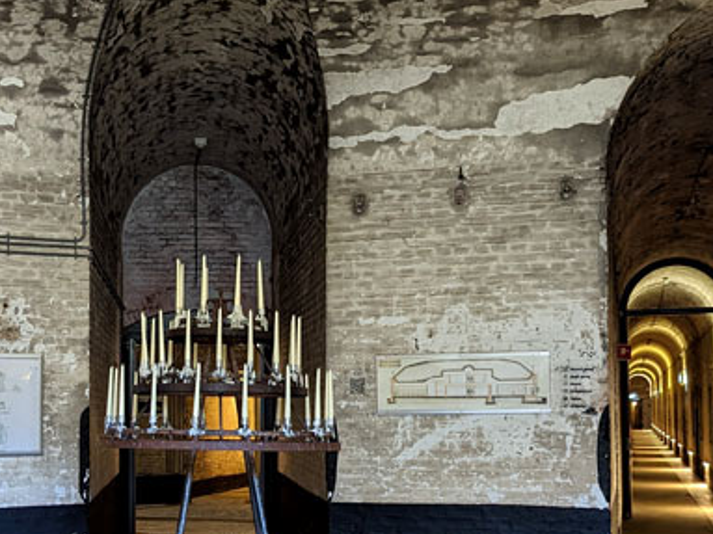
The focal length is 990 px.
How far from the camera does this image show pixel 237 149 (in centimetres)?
1142

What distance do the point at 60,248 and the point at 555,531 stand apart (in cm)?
433

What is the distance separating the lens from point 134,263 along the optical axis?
487 inches

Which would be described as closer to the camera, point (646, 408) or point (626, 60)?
point (626, 60)

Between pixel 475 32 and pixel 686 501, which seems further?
pixel 686 501

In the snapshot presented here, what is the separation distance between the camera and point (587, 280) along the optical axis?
306 inches

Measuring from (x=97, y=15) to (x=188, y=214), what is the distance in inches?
205

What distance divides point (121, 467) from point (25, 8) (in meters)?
5.85

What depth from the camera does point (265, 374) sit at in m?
5.49

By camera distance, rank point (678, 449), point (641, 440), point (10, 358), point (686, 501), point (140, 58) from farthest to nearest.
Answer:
point (641, 440) > point (678, 449) > point (686, 501) > point (140, 58) > point (10, 358)

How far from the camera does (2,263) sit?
7.32 m

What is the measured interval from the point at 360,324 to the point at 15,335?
2.67 m

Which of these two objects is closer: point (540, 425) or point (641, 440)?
point (540, 425)

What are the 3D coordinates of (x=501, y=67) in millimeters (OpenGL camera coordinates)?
(1078, 1508, -7993)

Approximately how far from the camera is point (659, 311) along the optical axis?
1537 cm

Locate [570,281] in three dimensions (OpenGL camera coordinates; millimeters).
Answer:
(1579, -128, -7784)

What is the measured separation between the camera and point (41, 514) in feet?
23.7

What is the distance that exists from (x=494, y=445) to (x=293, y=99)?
361 cm

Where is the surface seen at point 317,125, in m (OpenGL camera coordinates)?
(-0.35, 1.19, -8.60)

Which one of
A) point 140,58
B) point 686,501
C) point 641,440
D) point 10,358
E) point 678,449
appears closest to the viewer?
point 10,358

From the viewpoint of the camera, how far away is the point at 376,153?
26.4 feet

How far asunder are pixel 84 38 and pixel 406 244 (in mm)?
2939

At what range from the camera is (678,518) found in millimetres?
16770
